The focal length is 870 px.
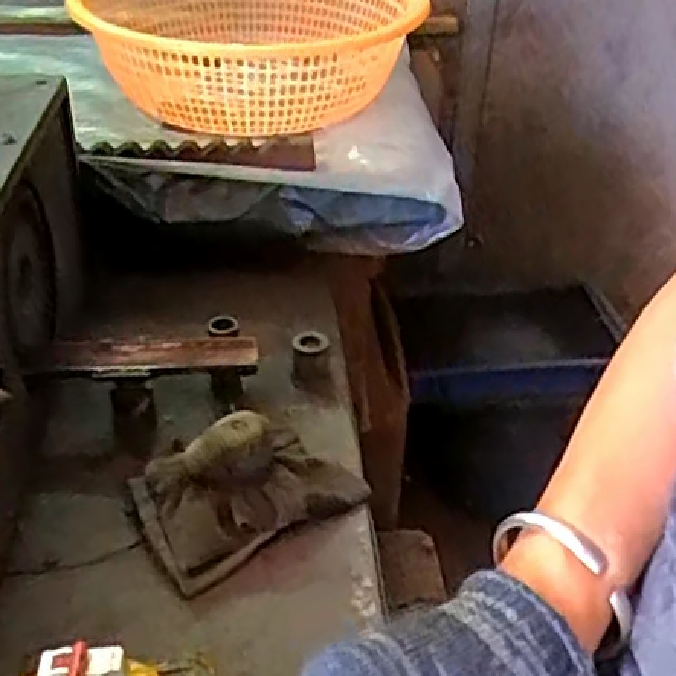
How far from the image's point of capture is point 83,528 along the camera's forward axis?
64.7 centimetres

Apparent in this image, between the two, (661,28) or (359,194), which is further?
(661,28)

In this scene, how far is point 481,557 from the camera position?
1.50 metres

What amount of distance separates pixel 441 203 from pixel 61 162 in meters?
0.37

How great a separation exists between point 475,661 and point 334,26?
3.216 ft

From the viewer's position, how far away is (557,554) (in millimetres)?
320

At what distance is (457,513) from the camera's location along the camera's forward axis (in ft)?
4.89

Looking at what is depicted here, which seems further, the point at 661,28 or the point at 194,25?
the point at 661,28

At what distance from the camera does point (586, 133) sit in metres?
1.49

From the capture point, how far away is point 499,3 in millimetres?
1372

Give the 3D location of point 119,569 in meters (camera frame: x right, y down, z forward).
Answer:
(-0.154, 0.164, 0.616)

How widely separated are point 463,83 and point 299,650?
1.06 m

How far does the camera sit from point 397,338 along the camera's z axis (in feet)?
5.14

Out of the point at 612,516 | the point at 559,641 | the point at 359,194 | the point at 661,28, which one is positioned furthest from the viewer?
the point at 661,28

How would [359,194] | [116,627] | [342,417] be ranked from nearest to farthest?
[116,627], [342,417], [359,194]

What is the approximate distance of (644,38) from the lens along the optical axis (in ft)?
4.54

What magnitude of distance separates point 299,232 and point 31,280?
28.9 cm

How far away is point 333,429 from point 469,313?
0.95 metres

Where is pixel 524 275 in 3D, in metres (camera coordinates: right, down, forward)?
(0.352, -0.119, 1.646)

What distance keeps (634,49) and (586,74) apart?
0.08 metres

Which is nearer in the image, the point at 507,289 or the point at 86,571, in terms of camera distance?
the point at 86,571

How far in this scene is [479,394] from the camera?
1.49m

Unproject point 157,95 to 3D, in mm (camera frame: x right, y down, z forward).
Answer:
(-200, -269, 954)
